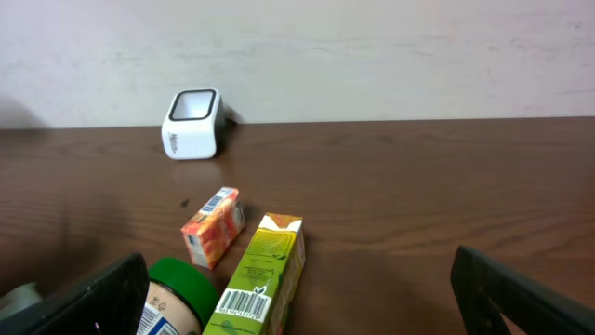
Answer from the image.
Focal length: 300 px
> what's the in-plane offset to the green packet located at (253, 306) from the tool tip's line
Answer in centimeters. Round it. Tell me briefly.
3 cm to the left and 10 cm down.
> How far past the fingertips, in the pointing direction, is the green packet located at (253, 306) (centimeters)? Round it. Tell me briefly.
7 cm.
